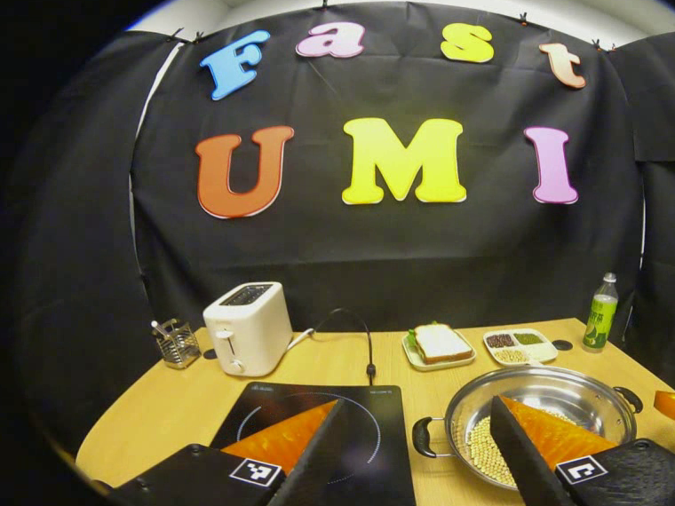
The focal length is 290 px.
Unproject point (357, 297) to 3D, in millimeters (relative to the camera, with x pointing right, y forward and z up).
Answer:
(52, 757, -137)

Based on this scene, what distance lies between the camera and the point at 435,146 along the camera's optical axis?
70.4 cm

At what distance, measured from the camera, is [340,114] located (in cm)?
73.3

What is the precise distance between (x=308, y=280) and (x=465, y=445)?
603 mm

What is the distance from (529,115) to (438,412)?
918 mm

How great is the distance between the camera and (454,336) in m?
0.529

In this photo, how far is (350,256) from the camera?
2.468 feet

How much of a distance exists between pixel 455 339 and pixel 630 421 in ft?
1.293

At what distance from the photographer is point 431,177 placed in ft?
2.351

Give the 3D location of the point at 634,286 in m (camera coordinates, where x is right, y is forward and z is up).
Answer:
(0.964, 0.545, -0.097)

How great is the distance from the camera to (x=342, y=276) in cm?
75.7

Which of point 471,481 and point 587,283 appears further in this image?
point 587,283

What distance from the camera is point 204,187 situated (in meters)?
0.782

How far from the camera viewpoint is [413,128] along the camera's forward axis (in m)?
0.711

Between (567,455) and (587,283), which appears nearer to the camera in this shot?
(567,455)

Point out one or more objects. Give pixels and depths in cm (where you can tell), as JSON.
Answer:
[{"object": "wire utensil holder", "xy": [176, 342]}, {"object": "green bottle", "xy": [601, 313], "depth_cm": 35.6}, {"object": "steel pot", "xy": [568, 389], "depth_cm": 25.4}, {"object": "black induction cooktop", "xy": [382, 455], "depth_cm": 25.4}, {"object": "sandwich plate", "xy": [422, 366], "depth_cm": 46.7}, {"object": "white toaster", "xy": [247, 327], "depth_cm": 48.8}]

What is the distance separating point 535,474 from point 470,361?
47.8 centimetres

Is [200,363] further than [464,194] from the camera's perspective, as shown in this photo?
No
